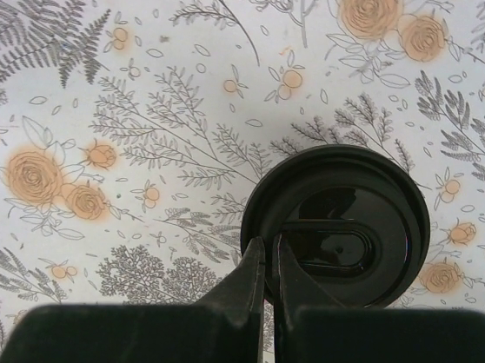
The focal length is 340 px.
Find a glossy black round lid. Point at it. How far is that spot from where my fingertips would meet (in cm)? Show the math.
Where the fingertips would meet: at (270, 245), depth: about 14.9 cm
Glossy black round lid: at (349, 213), depth: about 15.4 cm
Forward = object depth - fingertip depth = 15.4 - 14.9 = 0.5 cm
Right of the fingertips: about 3.5 cm
Down from the fingertips: about -1.4 cm
Distance = sqrt(forward^2 + right^2 + down^2) = sqrt(0.5^2 + 3.5^2 + (-1.4)^2) = 3.8 cm
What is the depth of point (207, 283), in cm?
27.4
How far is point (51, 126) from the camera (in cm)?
24.1
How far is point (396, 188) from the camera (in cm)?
15.6
